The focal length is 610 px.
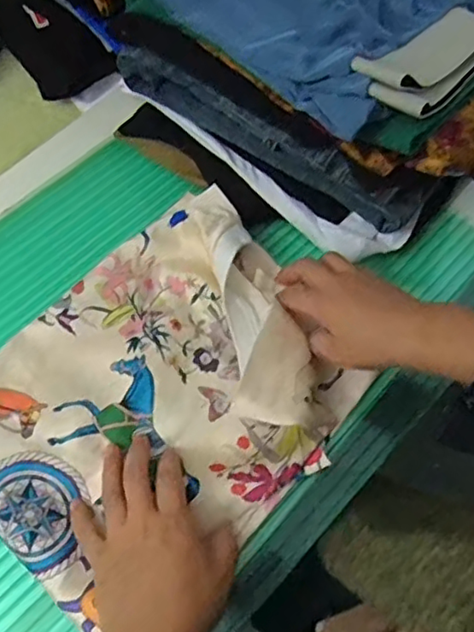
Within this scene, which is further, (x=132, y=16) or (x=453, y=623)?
(x=132, y=16)

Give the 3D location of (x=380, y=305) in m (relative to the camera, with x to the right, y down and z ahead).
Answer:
(0.109, -0.009, 0.462)

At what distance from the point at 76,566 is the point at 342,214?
35.7cm

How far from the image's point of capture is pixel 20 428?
48.6cm

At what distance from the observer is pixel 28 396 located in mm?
497

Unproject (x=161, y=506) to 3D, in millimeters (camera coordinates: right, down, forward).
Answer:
(-52, 131, 437)

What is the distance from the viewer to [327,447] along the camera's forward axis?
494 millimetres

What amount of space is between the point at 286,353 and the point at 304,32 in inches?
10.63

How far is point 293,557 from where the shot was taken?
487 mm

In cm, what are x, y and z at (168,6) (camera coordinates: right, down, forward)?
(-5.9, -26.5, 49.7)

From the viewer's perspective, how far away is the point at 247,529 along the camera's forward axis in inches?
18.49

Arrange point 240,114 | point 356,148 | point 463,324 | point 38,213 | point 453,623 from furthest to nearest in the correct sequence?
point 38,213 → point 240,114 → point 356,148 → point 463,324 → point 453,623

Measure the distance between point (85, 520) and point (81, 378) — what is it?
4.30 inches

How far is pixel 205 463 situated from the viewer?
0.484 metres

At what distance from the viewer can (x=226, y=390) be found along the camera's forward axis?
509mm

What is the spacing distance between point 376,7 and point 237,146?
170mm

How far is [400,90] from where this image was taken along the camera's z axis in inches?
16.88

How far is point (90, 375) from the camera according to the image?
1.661 ft

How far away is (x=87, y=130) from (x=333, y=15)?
0.863ft

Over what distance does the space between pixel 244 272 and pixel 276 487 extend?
0.186 meters

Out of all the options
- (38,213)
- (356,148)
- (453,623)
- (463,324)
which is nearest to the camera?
(453,623)

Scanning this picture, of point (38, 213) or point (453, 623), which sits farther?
point (38, 213)

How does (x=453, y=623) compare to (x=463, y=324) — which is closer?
(x=453, y=623)
